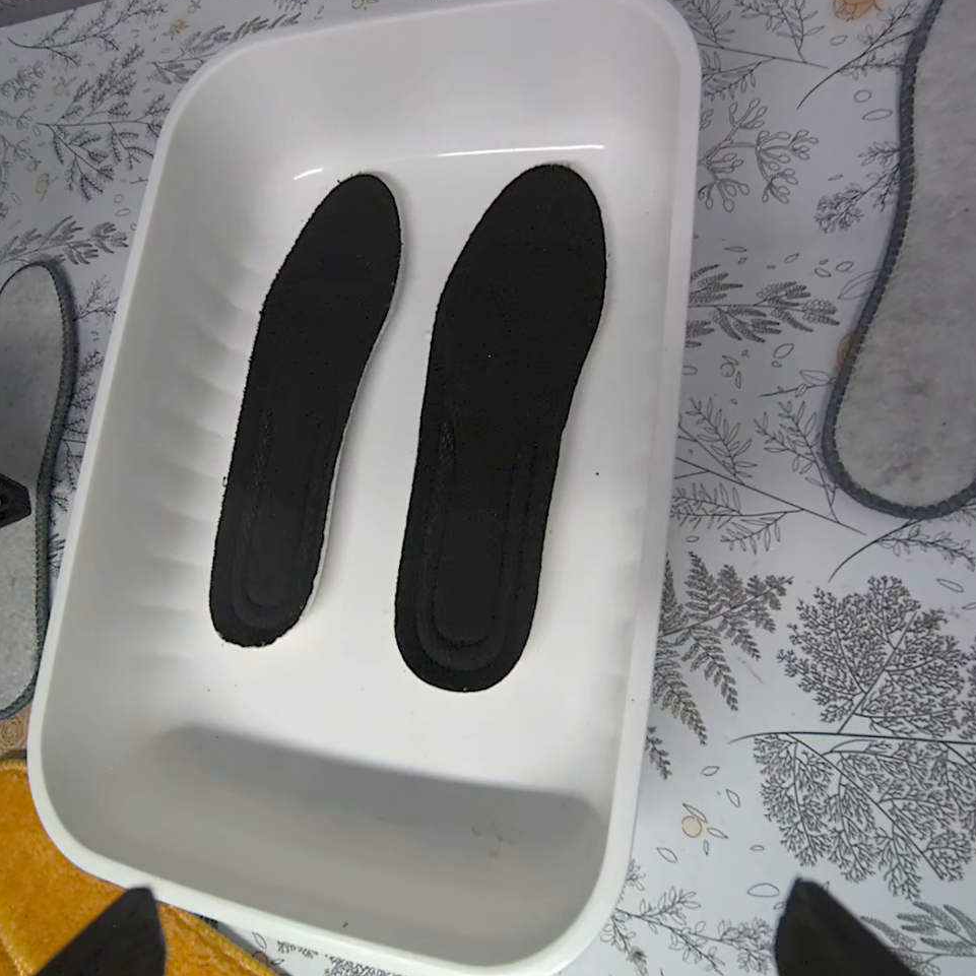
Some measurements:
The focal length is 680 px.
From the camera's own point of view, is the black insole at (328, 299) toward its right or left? Left.
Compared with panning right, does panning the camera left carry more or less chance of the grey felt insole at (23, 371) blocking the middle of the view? More.
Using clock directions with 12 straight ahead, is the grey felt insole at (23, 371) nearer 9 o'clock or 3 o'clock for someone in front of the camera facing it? 3 o'clock.
